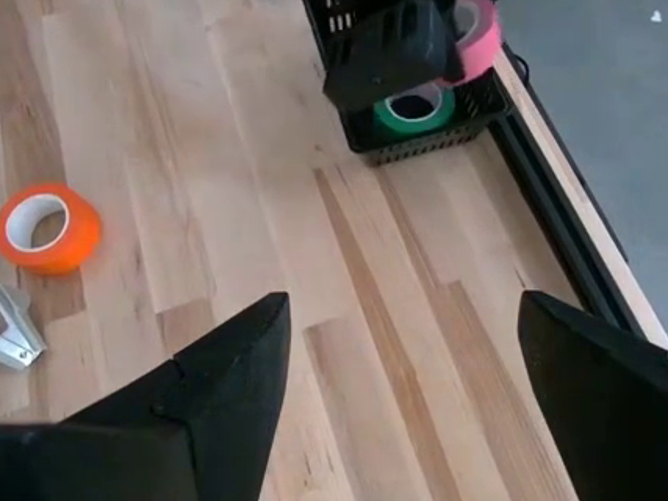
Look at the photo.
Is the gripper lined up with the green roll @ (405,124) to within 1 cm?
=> Nope
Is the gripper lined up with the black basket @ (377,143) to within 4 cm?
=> Yep
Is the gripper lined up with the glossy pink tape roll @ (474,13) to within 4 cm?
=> Nope
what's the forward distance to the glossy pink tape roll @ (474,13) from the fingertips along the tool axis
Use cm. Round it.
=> 25 cm
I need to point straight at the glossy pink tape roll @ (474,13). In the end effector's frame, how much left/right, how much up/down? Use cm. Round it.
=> Right: 6 cm and up: 7 cm
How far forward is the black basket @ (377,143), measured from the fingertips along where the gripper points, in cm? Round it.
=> 26 cm
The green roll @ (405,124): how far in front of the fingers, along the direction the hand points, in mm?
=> 276 mm
